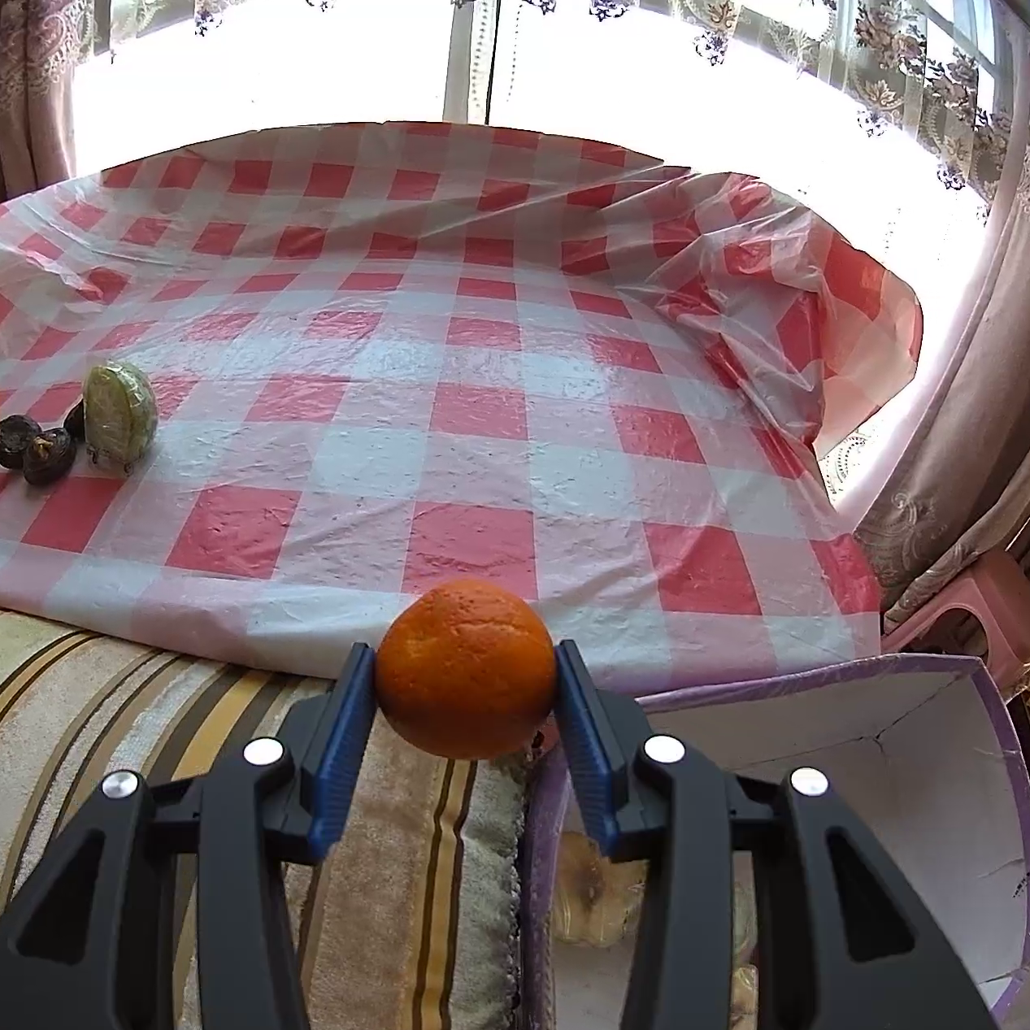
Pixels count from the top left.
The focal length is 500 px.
From where the picture was taken, the dark brown roundish fruit seen at <50, 454> is about 224 millimeters away.
Width-wise, the small orange fruit seen at <466, 675> comes in at 40 millimeters.
The depth of the small orange fruit seen at <466, 675> is 99 millimeters.
